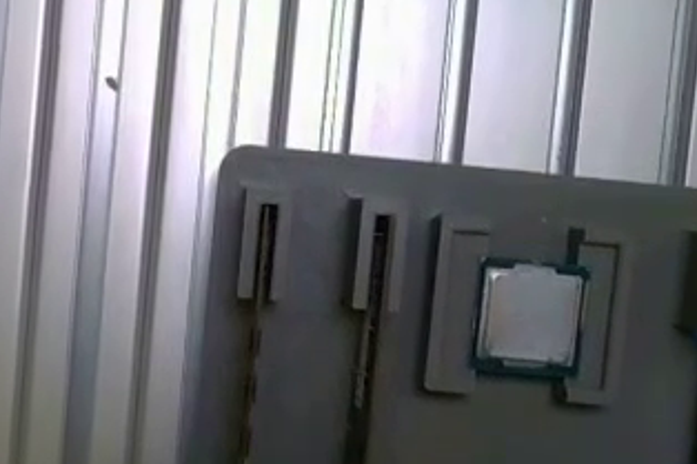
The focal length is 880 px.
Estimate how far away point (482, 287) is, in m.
0.282
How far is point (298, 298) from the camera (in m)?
0.292
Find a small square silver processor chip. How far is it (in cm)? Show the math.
Pixel: (529, 307)
Edge pixels: (523, 375), (535, 264)
Apparent span = √((535 - 523)² + (375 - 264)²) = 112 px
Physical span ≈ 3.6 cm
Distance = focal length · physical span / apparent span = 880 · 3.6 / 112 = 28.3 cm
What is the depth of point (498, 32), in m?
0.297
